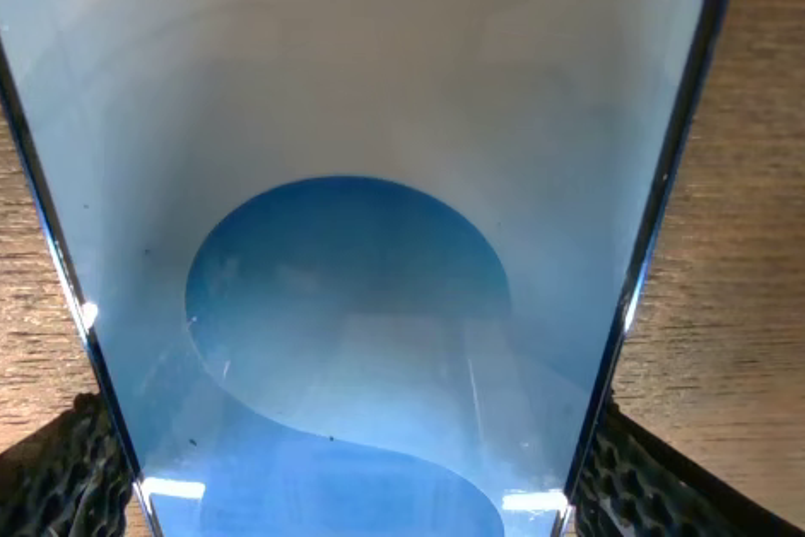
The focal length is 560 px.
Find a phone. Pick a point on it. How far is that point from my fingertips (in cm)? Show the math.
Where the fingertips would meet: at (359, 427), depth ≈ 9.5 cm
Phone: at (351, 115), depth ≈ 6.0 cm
Ahead = object depth - fingertip depth = 6.0 - 9.5 = -3.5 cm
Right of the fingertips ≈ -0.1 cm
Down from the fingertips ≈ -4.6 cm
Straight-line distance = sqrt(ahead^2 + right^2 + down^2) = sqrt((-3.5)^2 + (-0.1)^2 + (-4.6)^2) = 5.8 cm
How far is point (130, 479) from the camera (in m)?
0.090
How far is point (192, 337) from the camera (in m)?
0.075
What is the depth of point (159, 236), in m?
0.068
